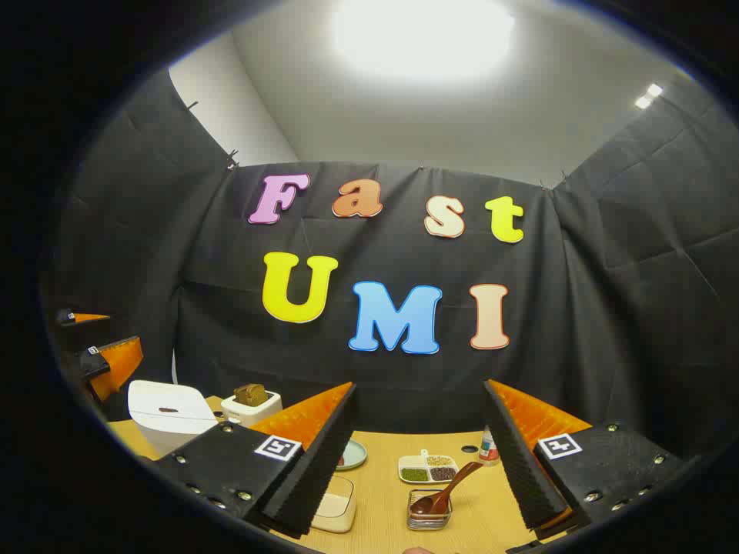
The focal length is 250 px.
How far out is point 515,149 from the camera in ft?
6.220

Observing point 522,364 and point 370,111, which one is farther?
point 370,111

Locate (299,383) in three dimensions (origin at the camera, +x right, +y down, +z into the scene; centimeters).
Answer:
(-30.6, 47.9, 90.0)

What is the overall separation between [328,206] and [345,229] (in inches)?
6.88

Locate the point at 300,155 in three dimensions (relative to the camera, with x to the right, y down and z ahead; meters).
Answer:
(-0.956, -1.731, 2.741)

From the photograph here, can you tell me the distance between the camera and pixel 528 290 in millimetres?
921

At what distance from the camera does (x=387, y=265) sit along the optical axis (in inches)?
40.92

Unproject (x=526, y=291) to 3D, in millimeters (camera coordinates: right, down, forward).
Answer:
(674, 70, 924)

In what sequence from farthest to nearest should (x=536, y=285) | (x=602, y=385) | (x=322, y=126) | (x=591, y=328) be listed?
(x=322, y=126)
(x=536, y=285)
(x=591, y=328)
(x=602, y=385)

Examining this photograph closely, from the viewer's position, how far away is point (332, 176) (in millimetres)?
1220

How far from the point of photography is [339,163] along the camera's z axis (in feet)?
4.143

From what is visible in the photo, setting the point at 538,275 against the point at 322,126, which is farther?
the point at 322,126

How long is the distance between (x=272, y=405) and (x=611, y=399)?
108.0 centimetres

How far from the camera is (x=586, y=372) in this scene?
1.785 feet

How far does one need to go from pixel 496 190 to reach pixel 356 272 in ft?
3.038

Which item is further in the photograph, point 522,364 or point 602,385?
point 522,364

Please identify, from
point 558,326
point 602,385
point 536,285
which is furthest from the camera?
point 536,285

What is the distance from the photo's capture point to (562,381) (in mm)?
651

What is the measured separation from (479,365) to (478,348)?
7.7cm

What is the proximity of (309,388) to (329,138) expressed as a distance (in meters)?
2.764

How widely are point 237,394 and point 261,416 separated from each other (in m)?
0.098

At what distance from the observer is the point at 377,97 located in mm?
1762

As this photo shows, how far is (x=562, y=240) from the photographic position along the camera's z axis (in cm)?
90.5
